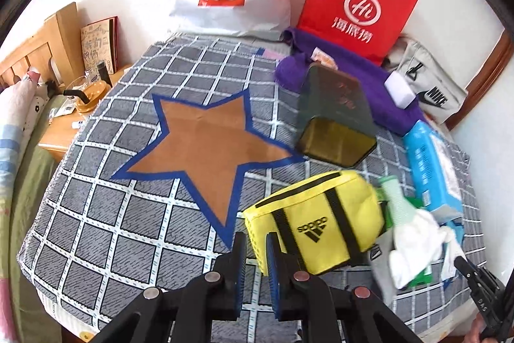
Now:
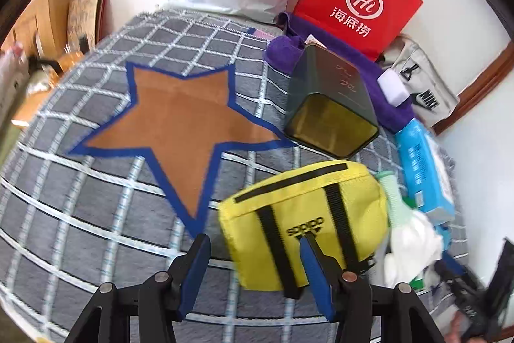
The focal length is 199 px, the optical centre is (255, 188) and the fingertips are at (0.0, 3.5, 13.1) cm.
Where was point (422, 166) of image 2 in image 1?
[428, 166]
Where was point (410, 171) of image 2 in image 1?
[418, 171]
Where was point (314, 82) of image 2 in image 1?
[316, 105]
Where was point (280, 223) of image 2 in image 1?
[291, 222]
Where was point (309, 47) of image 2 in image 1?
[312, 68]
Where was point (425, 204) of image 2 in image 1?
[432, 202]
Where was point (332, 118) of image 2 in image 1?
[336, 133]
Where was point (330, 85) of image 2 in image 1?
[330, 106]
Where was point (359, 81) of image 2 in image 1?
[359, 94]
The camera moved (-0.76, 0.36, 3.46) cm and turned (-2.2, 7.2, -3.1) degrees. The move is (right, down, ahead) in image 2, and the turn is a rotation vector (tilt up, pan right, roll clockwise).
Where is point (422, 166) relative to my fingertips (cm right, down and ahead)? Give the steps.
Match in image 1: (428, 166)
Lens distortion: too large to triangulate
Depth by eye ≈ 21.3 cm
Right of the camera ≈ 24.6 cm
Down from the camera ≈ -3.2 cm
Offset = (right, down, depth) - fingertips = (24.6, -3.2, 21.3) - (0.0, 3.5, 13.1) = (24.6, -6.7, 8.2) cm
Between the fingers? no
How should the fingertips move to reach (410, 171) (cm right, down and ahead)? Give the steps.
Match in image 1: (418, 171)
Lens distortion: too large to triangulate
Depth by eye ≈ 23.7 cm
Right of the camera ≈ 24.0 cm
Down from the camera ≈ -2.6 cm
Offset = (right, down, depth) - fingertips = (24.0, -2.6, 23.7) - (0.0, 3.5, 13.1) = (24.0, -6.1, 10.6) cm
Between the fingers? no
